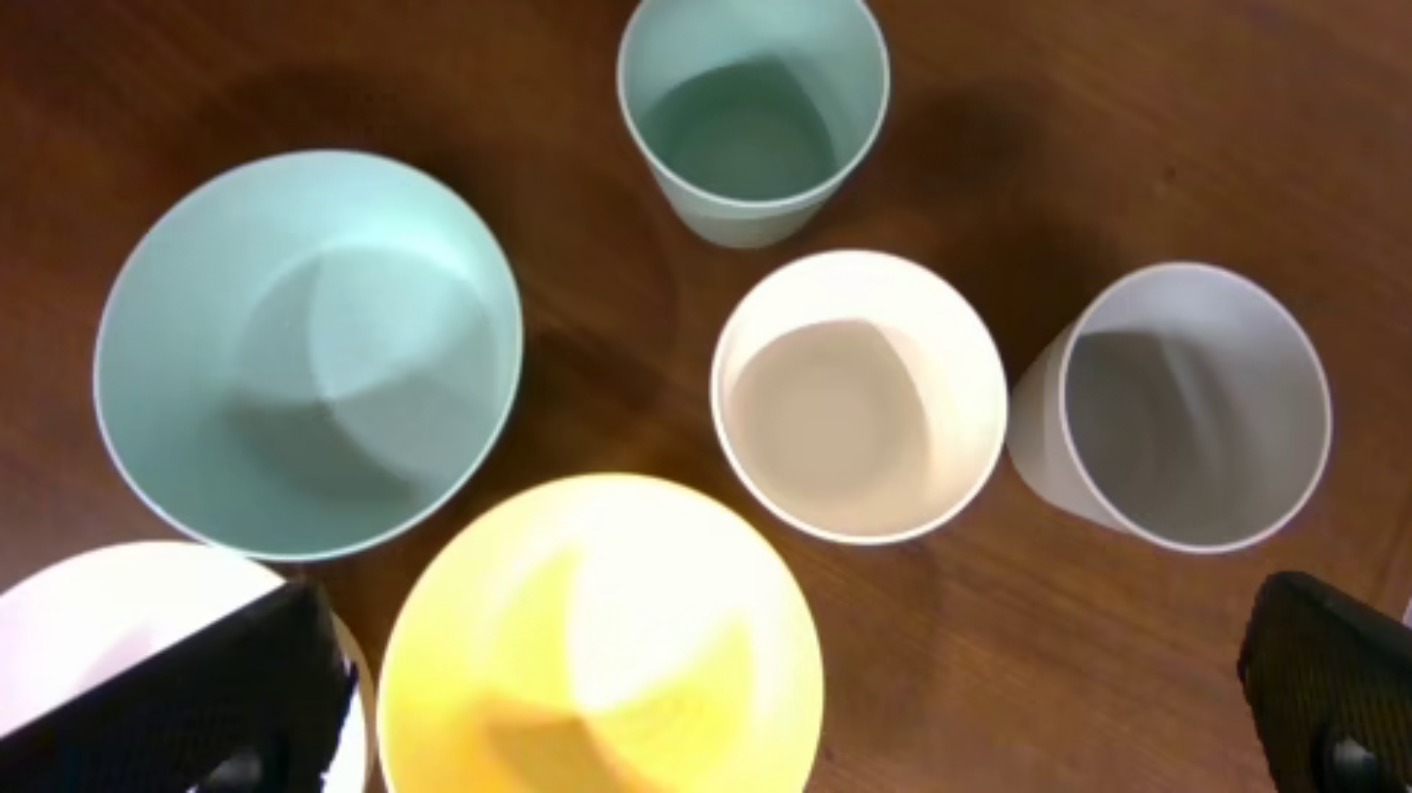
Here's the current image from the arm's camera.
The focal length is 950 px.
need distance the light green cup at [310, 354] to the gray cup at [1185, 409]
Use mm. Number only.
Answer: 296
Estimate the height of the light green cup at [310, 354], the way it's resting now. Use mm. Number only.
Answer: 41
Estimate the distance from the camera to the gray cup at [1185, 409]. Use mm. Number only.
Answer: 322
